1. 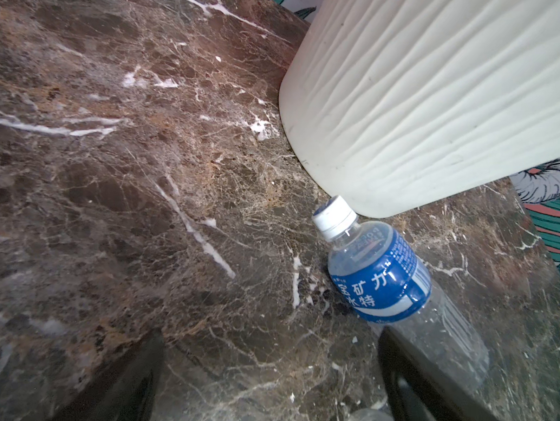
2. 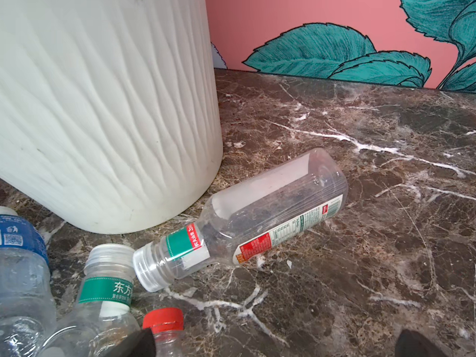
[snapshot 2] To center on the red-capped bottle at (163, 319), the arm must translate left.
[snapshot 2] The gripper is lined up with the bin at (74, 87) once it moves 11 centimeters to the left and 8 centimeters up.
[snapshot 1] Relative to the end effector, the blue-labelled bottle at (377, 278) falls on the right.
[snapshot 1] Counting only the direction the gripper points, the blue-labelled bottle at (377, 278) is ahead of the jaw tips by 6 centimeters.
